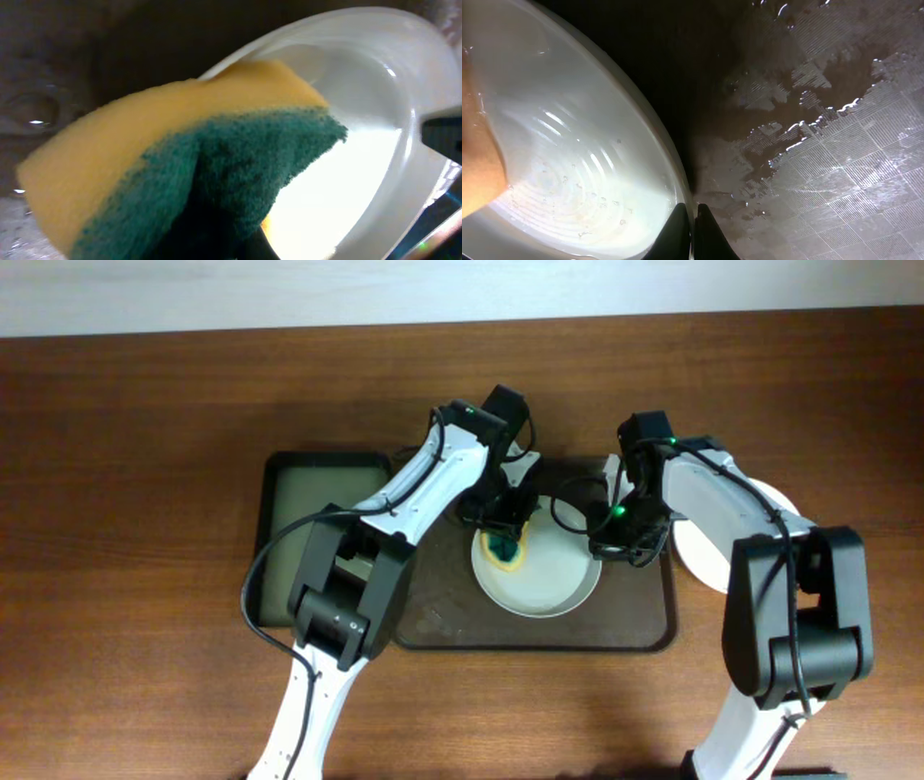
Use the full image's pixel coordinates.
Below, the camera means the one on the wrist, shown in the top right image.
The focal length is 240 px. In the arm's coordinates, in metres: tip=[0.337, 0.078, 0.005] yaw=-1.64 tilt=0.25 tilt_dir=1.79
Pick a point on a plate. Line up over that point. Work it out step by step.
Plate: at (571, 159)
Spot straight below the gripper: (697, 194)
Error right in the image ≈ -0.065 m
Error up in the image ≈ 0.008 m
Image right, in the arm's axes = (cos(yaw), sin(yaw)) = (cos(-1.64), sin(-1.64)) = (-0.069, -0.998)
Image up, in the arm's axes = (-sin(yaw), cos(yaw)) = (0.998, -0.069)
Move = error right × image right + error up × image up = -0.065 × (-0.069, -0.998) + 0.008 × (0.998, -0.069) = (0.012, 0.064) m
Goal = tip + move = (0.337, 0.078) + (0.012, 0.064) = (0.349, 0.142) m
Length of the move = √(0.012² + 0.064²) = 0.065 m
Lined up already (within 0.02 m)? 0.065 ≥ 0.02, so no
